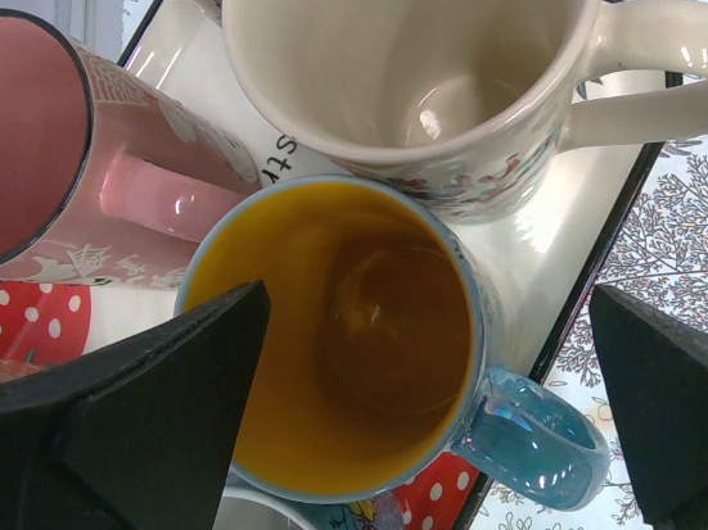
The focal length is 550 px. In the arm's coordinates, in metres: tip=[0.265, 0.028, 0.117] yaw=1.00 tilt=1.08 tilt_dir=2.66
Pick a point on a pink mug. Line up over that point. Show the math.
Pink mug: at (100, 173)
Going straight down, the gripper lands at: (469, 315)
Error right in the picture ≈ -0.097 m
Error up in the picture ≈ 0.038 m
Picture right, in the arm's axes = (cos(yaw), sin(yaw)) = (cos(1.00), sin(1.00)) = (0.540, 0.841)
Picture up, in the arm's axes = (-sin(yaw), cos(yaw)) = (-0.841, 0.540)
Move = error right × picture right + error up × picture up = -0.097 × (0.540, 0.841) + 0.038 × (-0.841, 0.540) = (-0.084, -0.061) m
Target = tip + move = (0.265, 0.028) + (-0.084, -0.061) = (0.181, -0.033) m
Length of the move = √((-0.084)² + (-0.061)²) = 0.104 m
Already lined up (within 0.02 m)? 0.104 ≥ 0.02, so no
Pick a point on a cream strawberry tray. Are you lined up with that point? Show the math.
Cream strawberry tray: at (40, 324)
Going straight down, the gripper lands at: (469, 315)
Error right in the picture ≈ -0.224 m
Error up in the picture ≈ -0.003 m
Picture right, in the arm's axes = (cos(yaw), sin(yaw)) = (cos(1.00), sin(1.00)) = (0.540, 0.841)
Picture up, in the arm's axes = (-sin(yaw), cos(yaw)) = (-0.841, 0.540)
Move = error right × picture right + error up × picture up = -0.224 × (0.540, 0.841) + (-0.003) × (-0.841, 0.540) = (-0.118, -0.190) m
Target = tip + move = (0.265, 0.028) + (-0.118, -0.190) = (0.147, -0.162) m
Length of the move = √((-0.118)² + (-0.190)²) = 0.224 m
Lined up (within 0.02 m)? 0.224 ≥ 0.02, so no
